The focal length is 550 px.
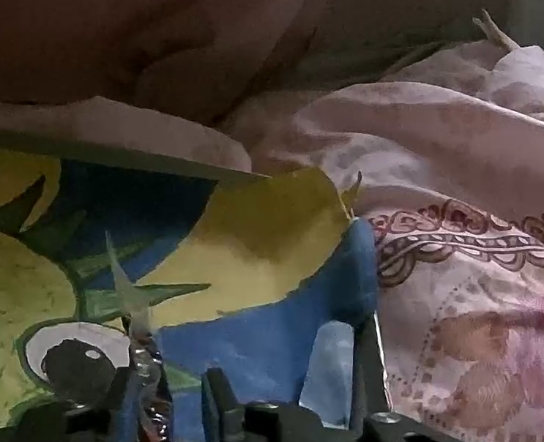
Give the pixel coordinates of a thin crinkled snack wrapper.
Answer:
[143, 353]

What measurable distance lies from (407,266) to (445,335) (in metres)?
0.048

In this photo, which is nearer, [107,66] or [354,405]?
[354,405]

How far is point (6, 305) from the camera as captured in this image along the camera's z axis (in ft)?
0.755

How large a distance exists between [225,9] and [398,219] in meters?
0.291

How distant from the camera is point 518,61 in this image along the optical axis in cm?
46.4

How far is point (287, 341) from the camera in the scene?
0.816 ft

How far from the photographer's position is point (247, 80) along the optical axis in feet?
1.884

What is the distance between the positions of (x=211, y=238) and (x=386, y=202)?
0.359 ft

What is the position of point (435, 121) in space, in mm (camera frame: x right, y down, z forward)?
(120, -72, 381)

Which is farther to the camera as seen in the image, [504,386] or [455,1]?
[455,1]

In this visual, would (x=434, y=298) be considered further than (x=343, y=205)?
No

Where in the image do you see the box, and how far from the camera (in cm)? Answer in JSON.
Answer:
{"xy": [34, 144], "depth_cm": 32.8}

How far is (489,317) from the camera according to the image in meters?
0.247

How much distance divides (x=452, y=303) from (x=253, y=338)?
0.100 metres

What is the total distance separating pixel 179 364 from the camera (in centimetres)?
22.6

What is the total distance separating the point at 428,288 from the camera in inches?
10.66

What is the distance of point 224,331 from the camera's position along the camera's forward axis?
0.822ft

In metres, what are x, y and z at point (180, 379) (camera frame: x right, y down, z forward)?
(-0.037, 0.066, 0.218)
